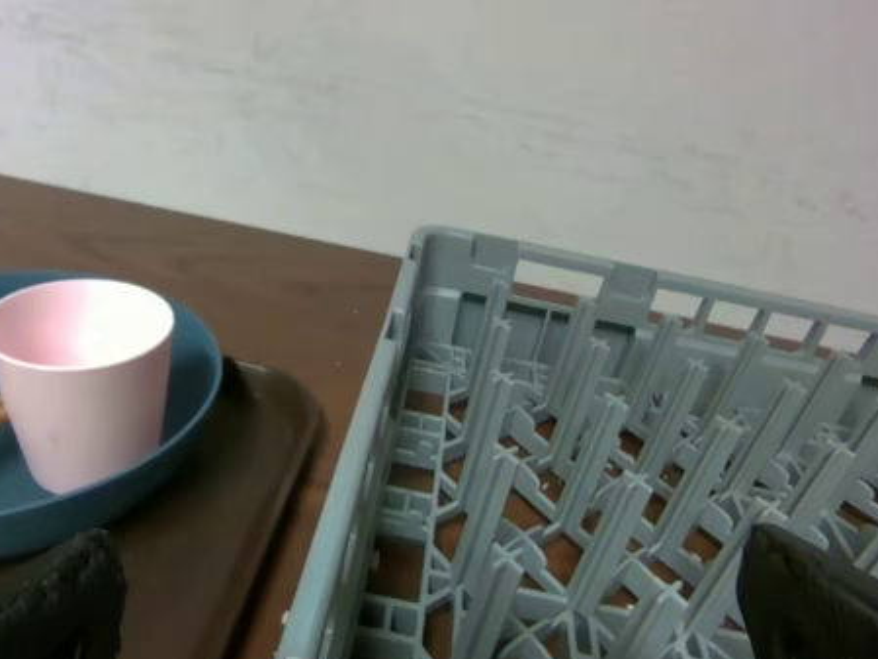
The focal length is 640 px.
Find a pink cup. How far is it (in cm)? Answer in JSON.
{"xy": [77, 333], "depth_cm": 30.2}
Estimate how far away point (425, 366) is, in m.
0.398
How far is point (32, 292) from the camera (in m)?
0.281
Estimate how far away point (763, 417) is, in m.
0.357
